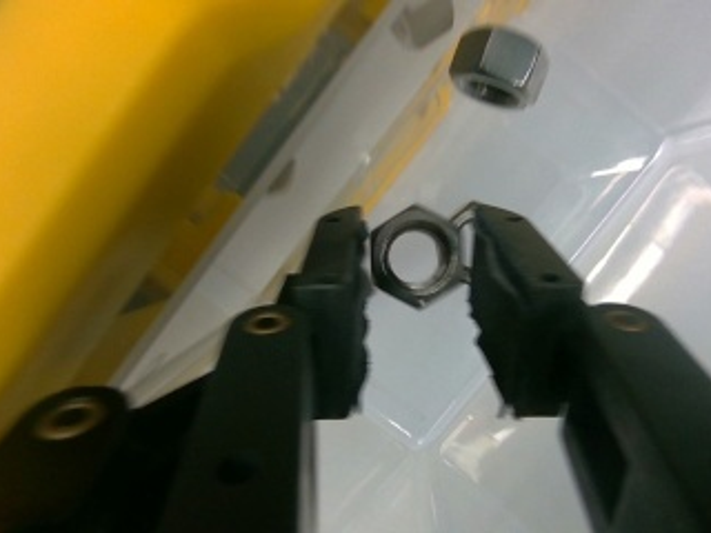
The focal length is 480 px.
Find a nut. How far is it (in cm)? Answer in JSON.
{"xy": [498, 61], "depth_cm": 11.3}
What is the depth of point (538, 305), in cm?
7.9
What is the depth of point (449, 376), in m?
0.364
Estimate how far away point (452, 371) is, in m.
0.364
